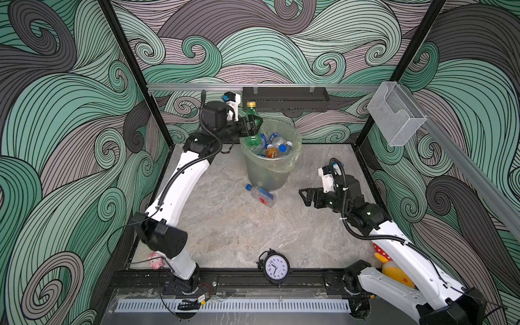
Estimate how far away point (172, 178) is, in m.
0.473
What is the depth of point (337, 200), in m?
0.619
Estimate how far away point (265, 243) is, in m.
0.856
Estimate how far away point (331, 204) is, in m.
0.639
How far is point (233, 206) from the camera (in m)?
0.967
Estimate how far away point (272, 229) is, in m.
0.891
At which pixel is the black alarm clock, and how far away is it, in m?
(276, 267), 0.765 m
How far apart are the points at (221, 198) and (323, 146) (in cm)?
69.5
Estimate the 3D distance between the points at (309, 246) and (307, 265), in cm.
7.7
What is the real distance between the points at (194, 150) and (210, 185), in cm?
56.9
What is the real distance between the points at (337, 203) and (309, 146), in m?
0.656
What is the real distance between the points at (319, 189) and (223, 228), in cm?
47.3
